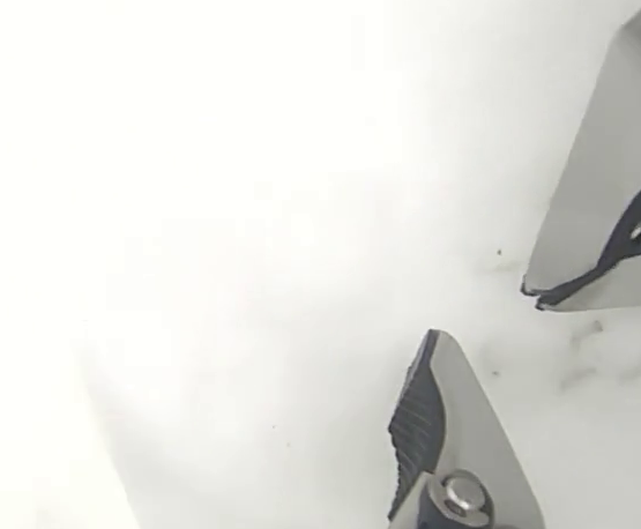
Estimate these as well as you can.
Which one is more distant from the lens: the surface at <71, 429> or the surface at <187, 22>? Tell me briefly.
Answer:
The surface at <187, 22>.
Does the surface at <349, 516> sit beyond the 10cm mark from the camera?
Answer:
Yep.
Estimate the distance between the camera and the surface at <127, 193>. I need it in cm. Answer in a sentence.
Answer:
Its depth is about 21.7cm.
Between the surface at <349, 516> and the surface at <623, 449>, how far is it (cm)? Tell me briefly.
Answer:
Straight line: 7.6cm.
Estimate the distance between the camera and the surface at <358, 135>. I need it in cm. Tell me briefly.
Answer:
20.3cm.
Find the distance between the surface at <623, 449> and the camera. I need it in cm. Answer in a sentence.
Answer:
The camera is 16.8cm from the surface at <623, 449>.
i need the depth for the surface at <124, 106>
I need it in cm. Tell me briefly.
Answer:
22.7cm or so.
